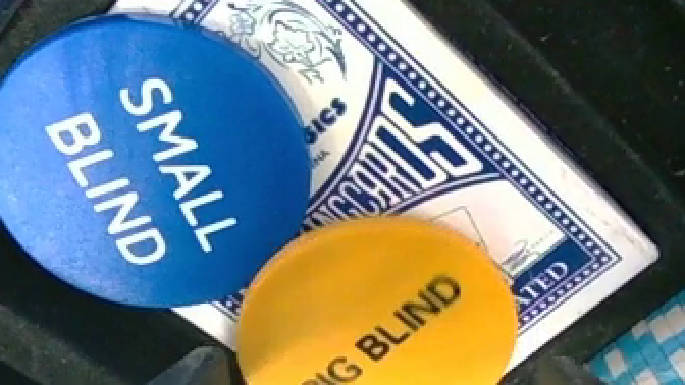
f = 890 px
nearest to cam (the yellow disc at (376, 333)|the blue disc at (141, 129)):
blue disc
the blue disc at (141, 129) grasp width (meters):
0.047
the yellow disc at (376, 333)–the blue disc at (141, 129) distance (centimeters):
5.1
